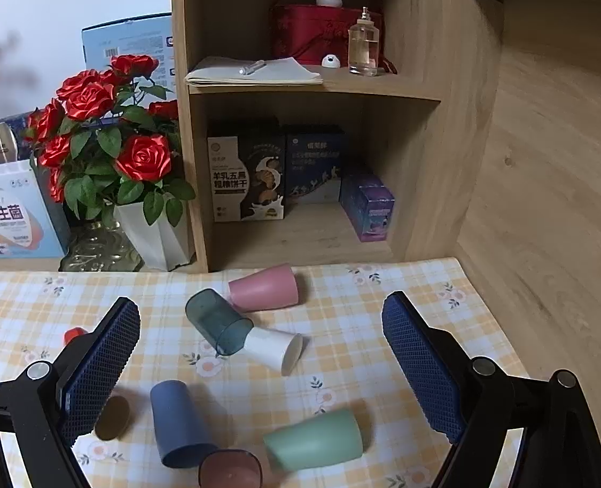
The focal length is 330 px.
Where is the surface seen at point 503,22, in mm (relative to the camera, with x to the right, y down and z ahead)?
(380, -372, 404)

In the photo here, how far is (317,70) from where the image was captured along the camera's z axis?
0.525 m

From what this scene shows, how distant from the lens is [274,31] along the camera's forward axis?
1.959 feet

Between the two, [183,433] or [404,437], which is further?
[404,437]

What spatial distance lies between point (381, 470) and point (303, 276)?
1.263ft

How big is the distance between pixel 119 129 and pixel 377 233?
1.923 feet

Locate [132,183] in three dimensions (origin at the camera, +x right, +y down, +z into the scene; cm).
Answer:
(-25.3, -8.9, 44.8)

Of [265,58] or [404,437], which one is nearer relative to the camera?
[404,437]

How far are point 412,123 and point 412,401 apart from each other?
0.494 metres

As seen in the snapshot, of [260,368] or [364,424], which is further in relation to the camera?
[260,368]

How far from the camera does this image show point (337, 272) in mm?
647

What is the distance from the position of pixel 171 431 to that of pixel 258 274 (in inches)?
11.51

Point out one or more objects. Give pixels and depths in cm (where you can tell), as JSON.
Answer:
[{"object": "rose pot", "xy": [154, 231]}, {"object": "wooden shelf", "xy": [317, 83], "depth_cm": 40.2}, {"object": "teal cup", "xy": [218, 322], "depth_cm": 45.5}, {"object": "brown cup", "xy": [232, 481], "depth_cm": 25.9}]

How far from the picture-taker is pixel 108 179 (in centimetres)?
42.4

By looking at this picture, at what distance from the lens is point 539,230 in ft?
1.447

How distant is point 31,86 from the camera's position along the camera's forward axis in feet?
2.001

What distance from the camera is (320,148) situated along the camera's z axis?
2.633ft

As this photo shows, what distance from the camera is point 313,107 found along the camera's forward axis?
0.805 meters
